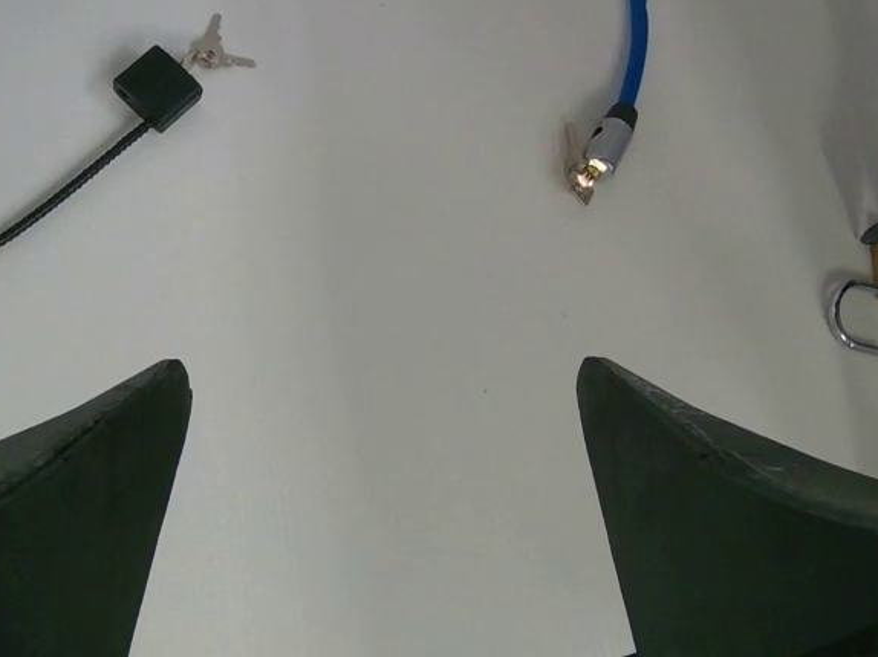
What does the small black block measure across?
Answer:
Just about 0.034m.
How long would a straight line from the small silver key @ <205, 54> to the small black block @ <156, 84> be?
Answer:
Just about 0.042m.
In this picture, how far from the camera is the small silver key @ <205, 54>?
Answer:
Close to 0.368m.
